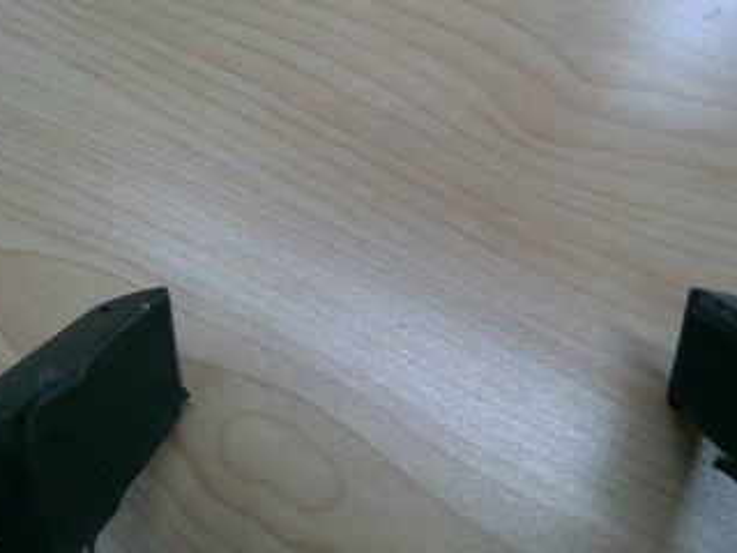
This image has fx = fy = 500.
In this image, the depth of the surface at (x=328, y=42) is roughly 0.14 m.
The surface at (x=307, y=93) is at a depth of 0.13 m.
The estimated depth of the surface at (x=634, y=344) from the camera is 0.10 m.
